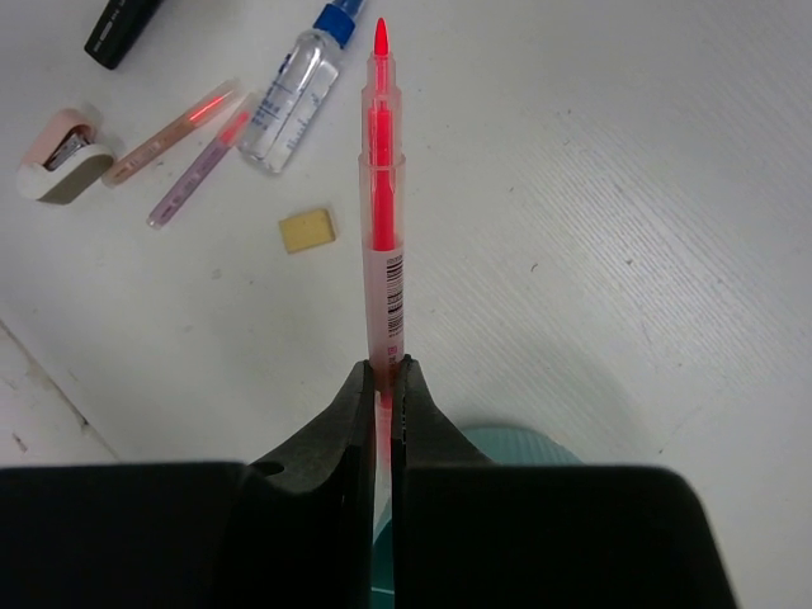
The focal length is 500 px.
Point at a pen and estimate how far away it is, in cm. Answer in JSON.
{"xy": [230, 133], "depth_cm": 34.3}
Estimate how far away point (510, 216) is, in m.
0.32
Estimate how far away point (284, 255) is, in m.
0.35
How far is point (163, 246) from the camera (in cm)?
36.2
